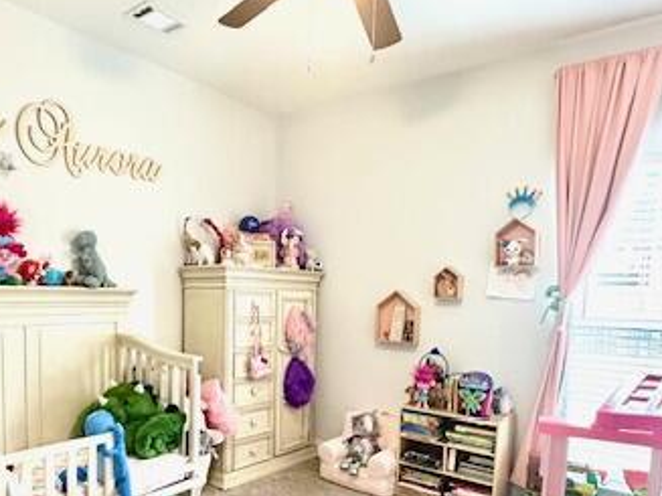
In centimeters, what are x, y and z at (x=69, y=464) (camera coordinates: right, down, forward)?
(-108, 89, 193)

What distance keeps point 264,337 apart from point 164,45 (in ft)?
5.79

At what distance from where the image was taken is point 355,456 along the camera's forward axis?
10.5ft

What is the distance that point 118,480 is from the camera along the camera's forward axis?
81.9 inches

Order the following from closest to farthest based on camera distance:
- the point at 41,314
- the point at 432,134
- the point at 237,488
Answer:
the point at 41,314 → the point at 237,488 → the point at 432,134

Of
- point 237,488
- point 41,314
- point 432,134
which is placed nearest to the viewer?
point 41,314

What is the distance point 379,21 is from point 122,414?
82.9 inches

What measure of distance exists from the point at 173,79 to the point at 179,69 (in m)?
0.07

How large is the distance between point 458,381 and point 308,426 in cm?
116

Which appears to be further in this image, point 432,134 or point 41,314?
point 432,134

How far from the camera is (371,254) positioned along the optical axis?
3.65m

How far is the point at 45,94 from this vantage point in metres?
2.68

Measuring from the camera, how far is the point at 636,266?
2.88 metres

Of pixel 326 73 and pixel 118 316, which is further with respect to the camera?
pixel 326 73

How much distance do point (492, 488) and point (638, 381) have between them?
187cm

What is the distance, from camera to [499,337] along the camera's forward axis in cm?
315

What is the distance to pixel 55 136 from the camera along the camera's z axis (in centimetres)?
269

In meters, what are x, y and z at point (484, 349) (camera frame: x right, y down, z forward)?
(0.87, 0.62, 3.18)

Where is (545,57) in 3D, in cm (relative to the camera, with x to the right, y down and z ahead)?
(109, -95, 321)

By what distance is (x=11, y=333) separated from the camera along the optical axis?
2.35m

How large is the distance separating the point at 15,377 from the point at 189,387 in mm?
856

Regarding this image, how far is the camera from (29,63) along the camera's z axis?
2620 mm

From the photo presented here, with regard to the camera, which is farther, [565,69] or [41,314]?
[565,69]
